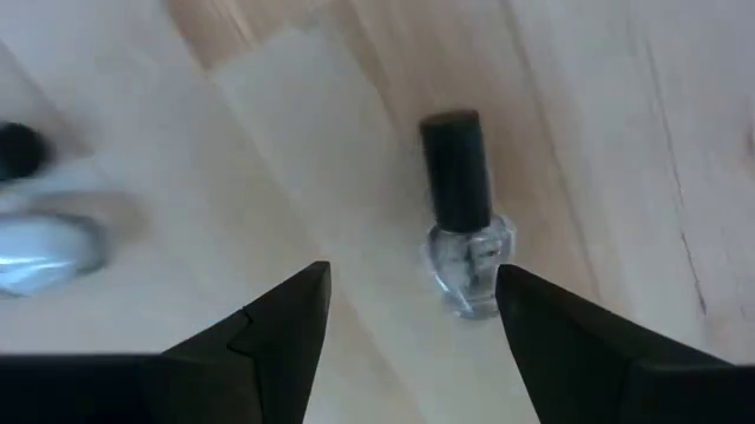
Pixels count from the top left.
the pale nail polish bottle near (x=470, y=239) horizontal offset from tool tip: 1.6 cm to the right.
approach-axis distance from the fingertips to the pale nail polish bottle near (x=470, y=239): 0.7 cm.
